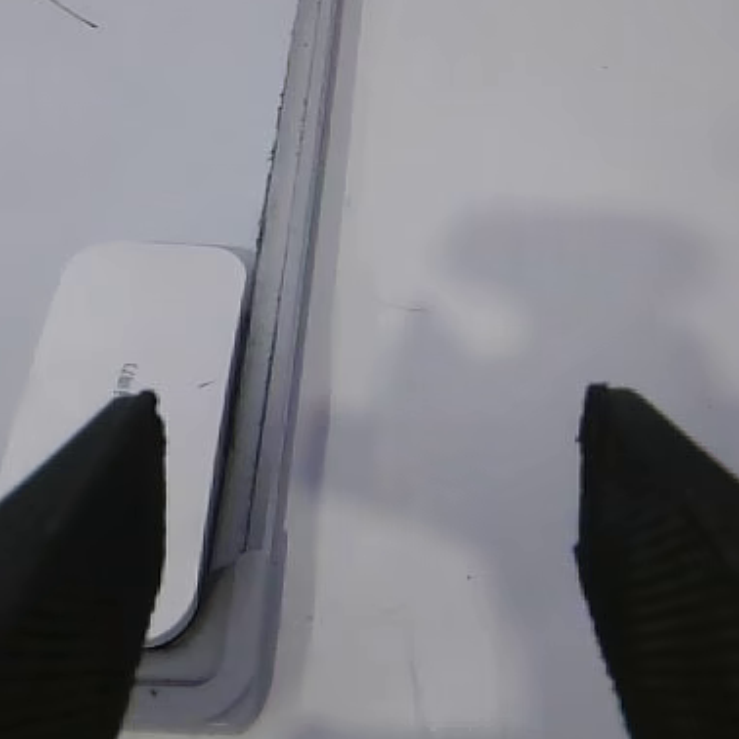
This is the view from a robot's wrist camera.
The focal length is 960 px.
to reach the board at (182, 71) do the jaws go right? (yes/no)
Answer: no
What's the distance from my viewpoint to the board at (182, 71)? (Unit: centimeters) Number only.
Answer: 42.9
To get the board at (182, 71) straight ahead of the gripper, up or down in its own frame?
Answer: down
